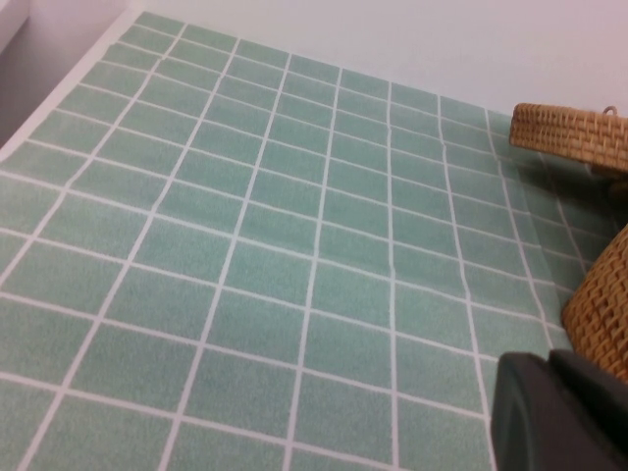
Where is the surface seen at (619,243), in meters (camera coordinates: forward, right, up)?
(0.394, 0.204, 0.000)

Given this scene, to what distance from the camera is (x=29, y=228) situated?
349mm

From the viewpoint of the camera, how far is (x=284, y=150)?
0.499 meters

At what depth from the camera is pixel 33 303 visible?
1.010 feet

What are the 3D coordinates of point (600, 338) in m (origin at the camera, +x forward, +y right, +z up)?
(0.379, 0.184, -0.060)

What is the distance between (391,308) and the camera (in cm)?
38.2

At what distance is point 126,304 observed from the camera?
0.324m

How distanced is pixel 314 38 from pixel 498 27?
195 mm

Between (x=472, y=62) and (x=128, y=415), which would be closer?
(x=128, y=415)

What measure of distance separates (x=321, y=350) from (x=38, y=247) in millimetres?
171

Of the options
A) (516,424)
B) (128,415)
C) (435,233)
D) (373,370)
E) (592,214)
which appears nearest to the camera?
(516,424)

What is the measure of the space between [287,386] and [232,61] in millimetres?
401

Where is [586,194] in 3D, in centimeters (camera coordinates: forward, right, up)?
(59.9, 27.7, 4.9)

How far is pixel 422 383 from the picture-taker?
340mm

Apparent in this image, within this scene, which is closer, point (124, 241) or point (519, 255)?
point (124, 241)

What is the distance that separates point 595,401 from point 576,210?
1.713ft

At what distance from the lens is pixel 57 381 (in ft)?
0.910

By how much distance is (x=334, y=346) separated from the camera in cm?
34.3

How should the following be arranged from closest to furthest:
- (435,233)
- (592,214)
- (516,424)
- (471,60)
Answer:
(516,424) → (435,233) → (592,214) → (471,60)

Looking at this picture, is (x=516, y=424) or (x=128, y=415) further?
(x=128, y=415)

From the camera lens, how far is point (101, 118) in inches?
18.09

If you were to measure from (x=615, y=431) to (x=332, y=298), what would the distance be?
29.0 cm

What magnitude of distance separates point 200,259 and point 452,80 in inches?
16.61
